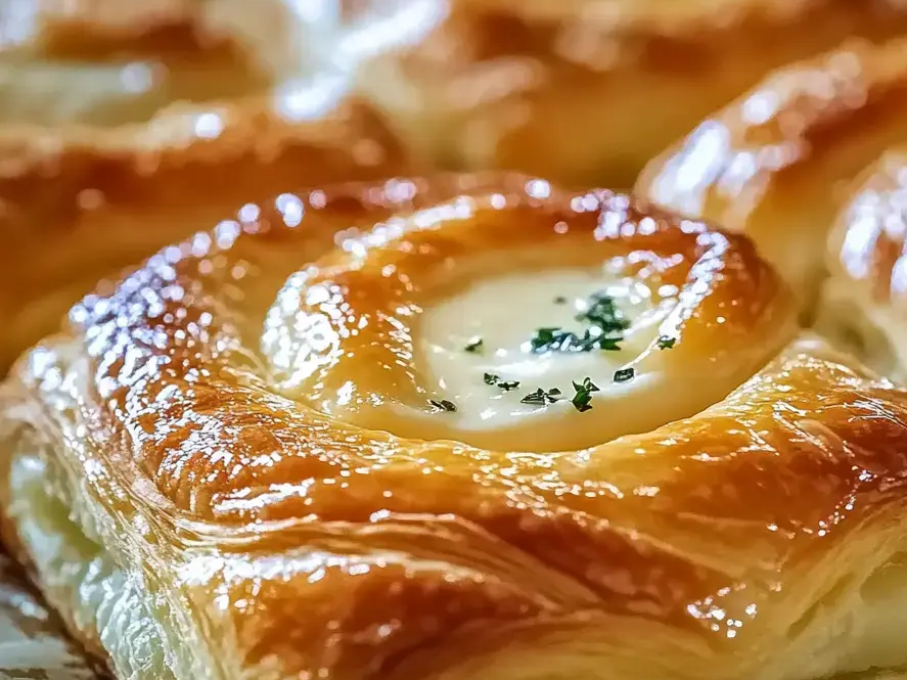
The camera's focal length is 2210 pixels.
Please report the distance between the lens and the creamy white filling @ [536, 346]. Use centimeters. No need to be exact. 23
Which has the larger distance to the camera, pixel [618, 513] or pixel [46, 314]? pixel [46, 314]
In this photo, does pixel [55, 211] lie less than 50 centimetres from the point the shot was taken from? Write 1 for yes and 0 for no. 1
Is the camera more than 22 centimetres away from pixel [713, 152]? Write 1 for yes and 0 for no. 1
Kindly provide the distance between the creamy white filling @ [536, 346] and pixel [713, 152]. Use centimeters. No need to be exact. 7
